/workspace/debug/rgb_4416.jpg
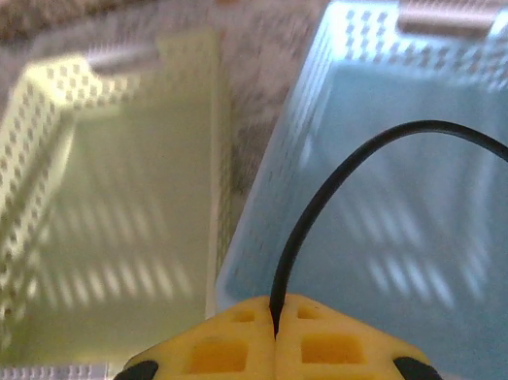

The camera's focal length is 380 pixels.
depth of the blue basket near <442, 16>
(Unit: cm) 30.9 centimeters.
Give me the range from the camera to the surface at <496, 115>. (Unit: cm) 33.6 centimeters.
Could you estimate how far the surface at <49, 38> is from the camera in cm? 53.8 centimeters.
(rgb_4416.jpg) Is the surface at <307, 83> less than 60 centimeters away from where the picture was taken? Yes.
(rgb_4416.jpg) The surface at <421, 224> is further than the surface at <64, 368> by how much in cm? 7.0 centimeters.
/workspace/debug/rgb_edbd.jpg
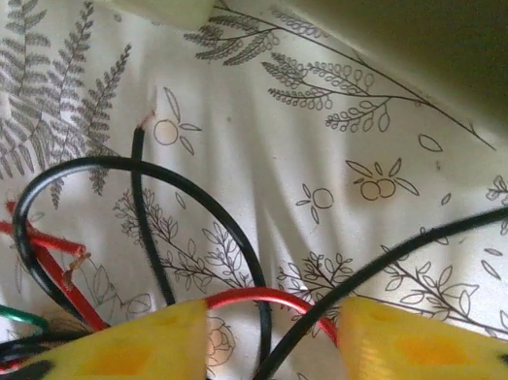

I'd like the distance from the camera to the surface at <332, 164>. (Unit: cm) 10.1 centimeters.
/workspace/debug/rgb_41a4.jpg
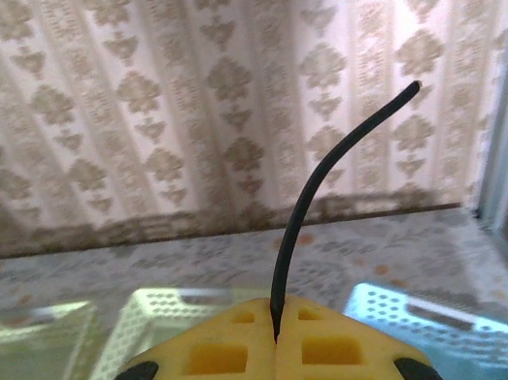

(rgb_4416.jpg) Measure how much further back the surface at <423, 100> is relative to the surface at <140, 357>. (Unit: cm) 29.2 centimeters.
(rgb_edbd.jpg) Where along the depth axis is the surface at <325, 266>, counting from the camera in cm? 10.4 centimeters.
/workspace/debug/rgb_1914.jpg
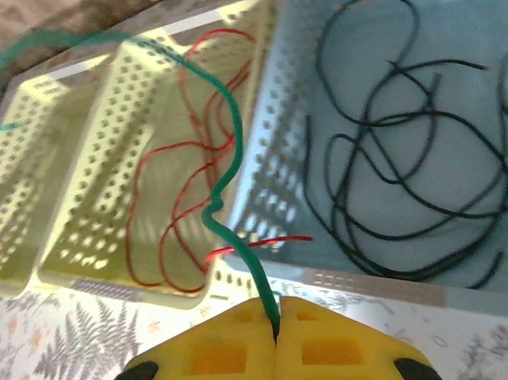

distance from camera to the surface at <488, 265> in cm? 25.0 centimeters.
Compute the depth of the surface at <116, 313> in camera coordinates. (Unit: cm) 41.2 centimeters.
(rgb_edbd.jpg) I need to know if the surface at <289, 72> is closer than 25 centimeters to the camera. Yes.
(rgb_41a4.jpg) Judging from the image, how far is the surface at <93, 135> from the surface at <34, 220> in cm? 24.4 centimeters.
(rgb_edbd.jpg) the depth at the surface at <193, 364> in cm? 8.1 centimeters.
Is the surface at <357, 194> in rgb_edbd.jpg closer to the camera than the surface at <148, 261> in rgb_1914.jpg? Yes.
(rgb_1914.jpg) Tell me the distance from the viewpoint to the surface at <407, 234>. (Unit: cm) 28.4 centimeters.
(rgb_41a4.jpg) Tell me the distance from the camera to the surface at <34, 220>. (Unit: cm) 74.1 centimeters.
